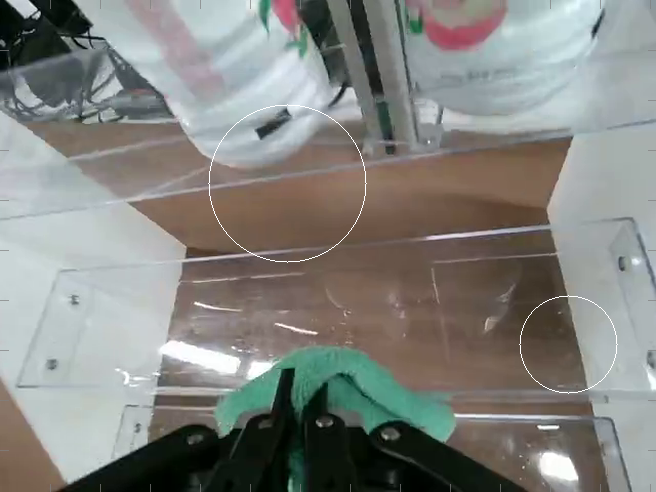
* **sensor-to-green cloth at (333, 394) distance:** 137 millimeters
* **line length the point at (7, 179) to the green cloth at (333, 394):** 240 millimeters
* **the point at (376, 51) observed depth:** 272 millimeters
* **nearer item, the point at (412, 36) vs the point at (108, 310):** the point at (412, 36)
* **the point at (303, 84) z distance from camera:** 146 millimeters
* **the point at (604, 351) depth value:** 227 millimeters
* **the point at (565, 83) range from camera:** 129 millimeters
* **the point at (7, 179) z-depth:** 240 millimeters
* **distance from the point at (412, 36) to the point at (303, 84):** 41 millimeters
